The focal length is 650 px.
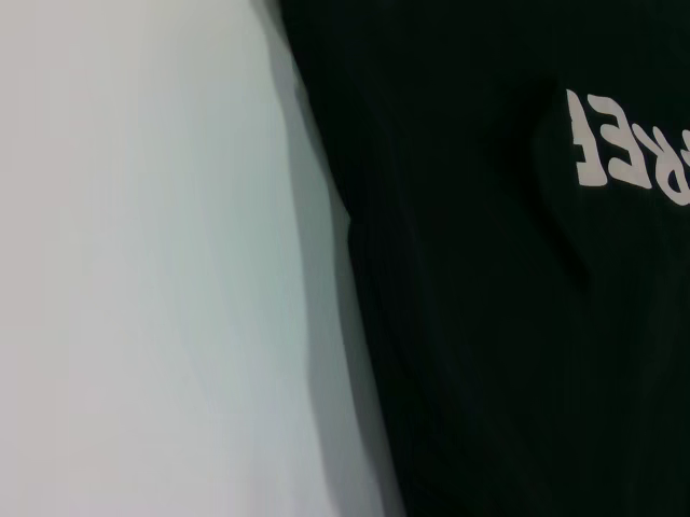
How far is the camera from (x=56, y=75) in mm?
182

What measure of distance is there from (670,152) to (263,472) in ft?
0.998

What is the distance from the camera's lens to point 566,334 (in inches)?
10.13

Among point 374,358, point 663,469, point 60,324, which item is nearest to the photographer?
point 60,324

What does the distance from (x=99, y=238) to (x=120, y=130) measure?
34 mm

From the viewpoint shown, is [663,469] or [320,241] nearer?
[320,241]

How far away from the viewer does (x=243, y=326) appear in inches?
7.50

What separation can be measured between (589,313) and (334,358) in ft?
0.404

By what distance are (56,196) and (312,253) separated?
0.256 ft

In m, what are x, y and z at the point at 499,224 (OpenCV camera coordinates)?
(0.064, -0.015, 0.259)

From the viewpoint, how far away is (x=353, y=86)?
234 mm

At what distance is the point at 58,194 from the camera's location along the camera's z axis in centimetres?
17.2

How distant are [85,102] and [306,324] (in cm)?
9.0

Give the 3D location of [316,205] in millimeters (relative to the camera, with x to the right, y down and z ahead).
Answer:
(-7, -19, 221)

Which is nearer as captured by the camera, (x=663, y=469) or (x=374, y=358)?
(x=374, y=358)

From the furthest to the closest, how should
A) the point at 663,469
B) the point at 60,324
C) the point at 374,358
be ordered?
the point at 663,469
the point at 374,358
the point at 60,324

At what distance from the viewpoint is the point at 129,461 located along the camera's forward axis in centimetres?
16.1

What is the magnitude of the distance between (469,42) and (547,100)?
0.049 metres

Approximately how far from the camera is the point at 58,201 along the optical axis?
0.561 ft

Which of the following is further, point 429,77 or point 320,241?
point 429,77

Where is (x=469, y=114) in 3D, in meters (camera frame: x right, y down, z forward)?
(0.055, -0.062, 0.275)

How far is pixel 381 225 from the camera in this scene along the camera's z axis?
218 millimetres

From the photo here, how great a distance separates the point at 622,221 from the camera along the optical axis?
31.3 cm
